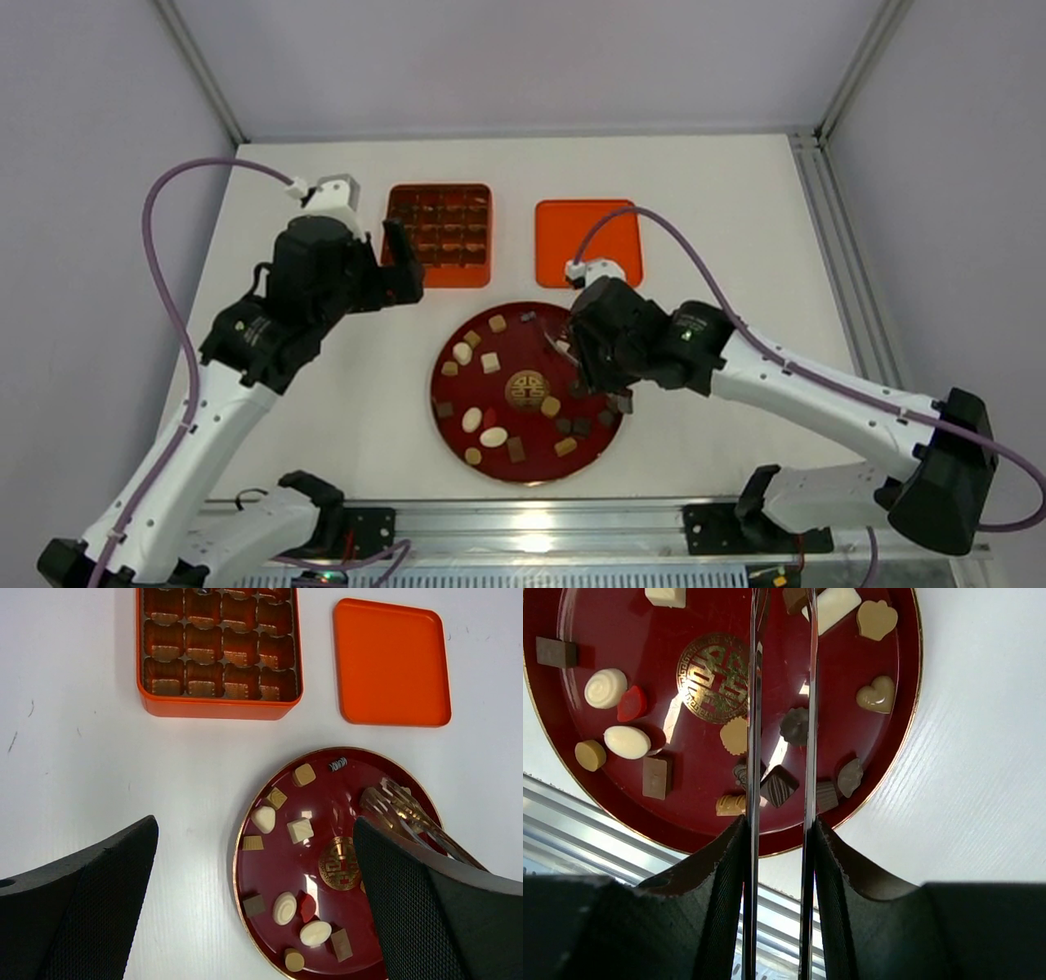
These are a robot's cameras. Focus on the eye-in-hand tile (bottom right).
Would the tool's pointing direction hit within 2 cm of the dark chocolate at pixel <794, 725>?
No
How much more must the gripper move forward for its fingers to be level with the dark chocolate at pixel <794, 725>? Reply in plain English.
The dark chocolate at pixel <794, 725>: 10.5 cm.
